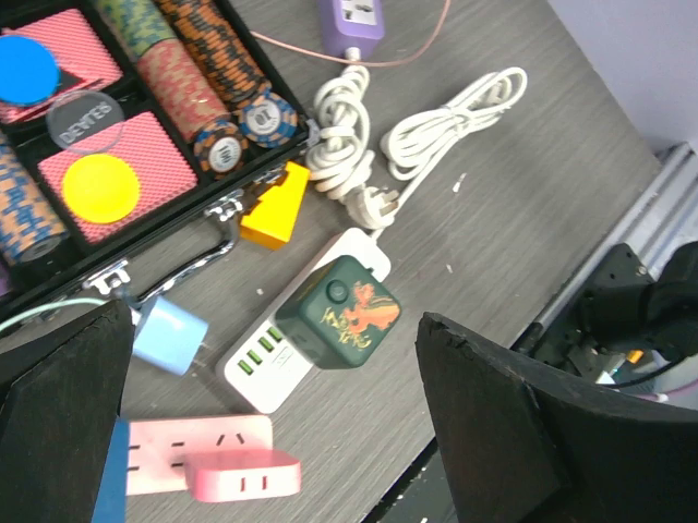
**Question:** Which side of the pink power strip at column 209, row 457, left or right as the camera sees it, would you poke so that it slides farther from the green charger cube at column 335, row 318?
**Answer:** right

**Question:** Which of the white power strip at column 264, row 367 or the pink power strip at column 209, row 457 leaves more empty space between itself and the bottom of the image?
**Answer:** the white power strip

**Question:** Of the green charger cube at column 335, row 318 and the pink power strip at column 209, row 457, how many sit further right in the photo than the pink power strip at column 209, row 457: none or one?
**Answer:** one

